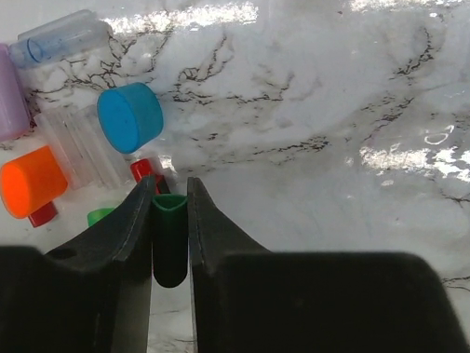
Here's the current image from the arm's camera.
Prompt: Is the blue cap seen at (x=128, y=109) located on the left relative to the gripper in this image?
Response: yes

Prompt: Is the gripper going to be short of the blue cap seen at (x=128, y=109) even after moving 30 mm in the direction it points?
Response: no

